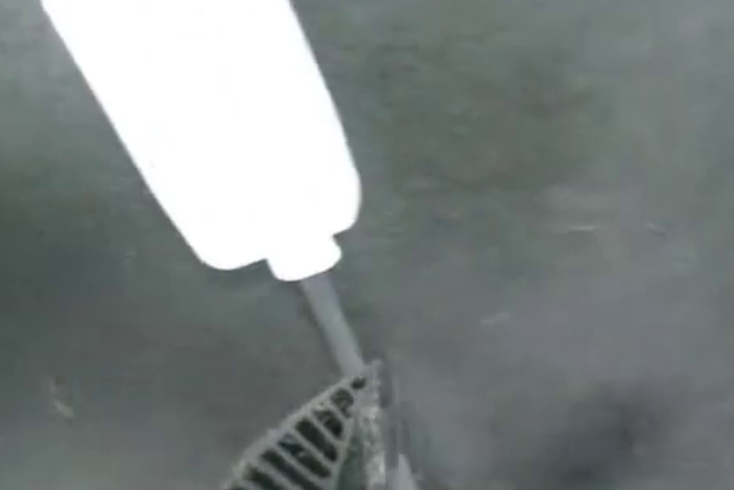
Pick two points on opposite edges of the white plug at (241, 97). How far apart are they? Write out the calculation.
True span ≈ 3.9 cm
Opposite edges: (126, 148), (317, 64)
Apparent span = sqrt((317 - 126)^2 + (148 - 64)^2) = 209 px
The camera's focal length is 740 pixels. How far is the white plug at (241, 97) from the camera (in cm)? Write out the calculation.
Distance = focal length * true span / apparent span = 740 * 3.9 / 209 = 13.8 cm
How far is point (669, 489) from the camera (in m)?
0.173
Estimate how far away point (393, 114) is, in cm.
13.7
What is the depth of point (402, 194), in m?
0.143
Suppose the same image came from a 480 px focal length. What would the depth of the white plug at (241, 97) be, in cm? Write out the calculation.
Distance = focal length * true span / apparent span = 480 * 3.9 / 209 = 9.0 cm
